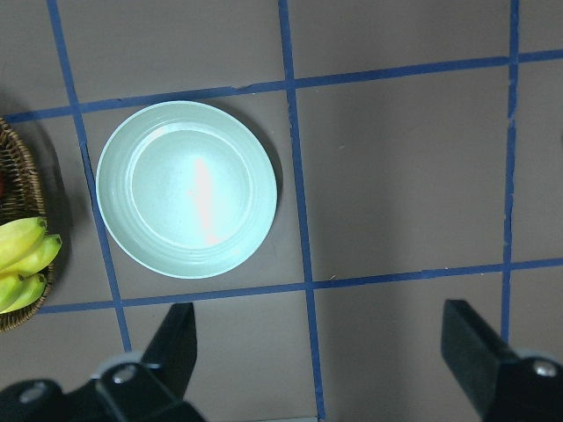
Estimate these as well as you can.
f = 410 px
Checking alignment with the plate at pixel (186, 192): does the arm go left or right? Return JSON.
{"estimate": "left"}

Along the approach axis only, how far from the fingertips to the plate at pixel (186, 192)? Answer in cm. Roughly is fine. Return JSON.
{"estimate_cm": 31}

